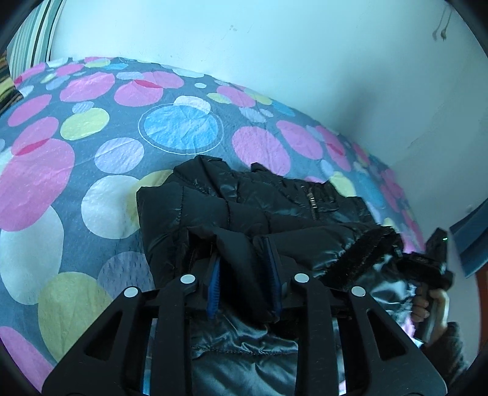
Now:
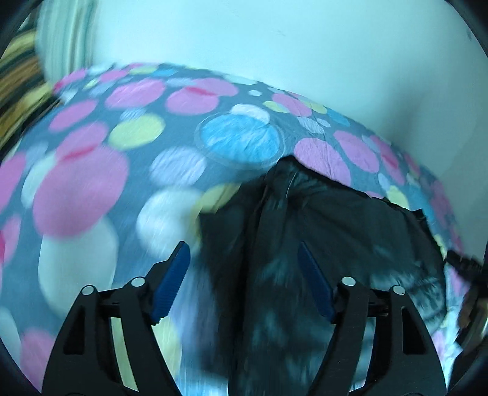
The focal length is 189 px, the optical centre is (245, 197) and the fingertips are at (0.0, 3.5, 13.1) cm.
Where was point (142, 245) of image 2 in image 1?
[85, 230]
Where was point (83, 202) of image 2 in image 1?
[34, 193]
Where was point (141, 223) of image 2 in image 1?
[84, 209]
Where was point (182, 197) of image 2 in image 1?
[121, 182]
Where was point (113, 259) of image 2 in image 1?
[60, 245]
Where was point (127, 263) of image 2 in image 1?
[72, 248]
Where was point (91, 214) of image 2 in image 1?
[41, 204]
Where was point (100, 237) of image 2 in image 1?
[49, 225]
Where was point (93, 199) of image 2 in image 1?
[43, 189]
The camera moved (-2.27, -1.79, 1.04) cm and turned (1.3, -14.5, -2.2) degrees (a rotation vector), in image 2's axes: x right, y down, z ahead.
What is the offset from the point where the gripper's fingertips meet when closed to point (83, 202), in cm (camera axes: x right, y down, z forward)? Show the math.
Match in image 1: (34, 193)
Lens distortion: too large to triangulate
Estimated depth ≈ 17.3 cm
Right of the camera ≈ -20.4 cm
Down from the camera ≈ 0.6 cm
From the fingertips = (right, down, depth) − fingertips = (-20.4, 0.6, 17.3) − (0.0, 3.5, 13.1) = (-20.4, -2.9, 4.2) cm
Between the fingers? no
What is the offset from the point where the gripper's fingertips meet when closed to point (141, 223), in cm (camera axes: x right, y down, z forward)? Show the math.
Match in image 1: (84, 209)
Lens distortion: too large to triangulate
Estimated depth ≈ 18.5 cm
Right of the camera ≈ -11.4 cm
Down from the camera ≈ 2.9 cm
From the fingertips = (right, down, depth) − fingertips = (-11.4, 2.9, 18.5) − (0.0, 3.5, 13.1) = (-11.4, -0.6, 5.4) cm
Between the fingers? no
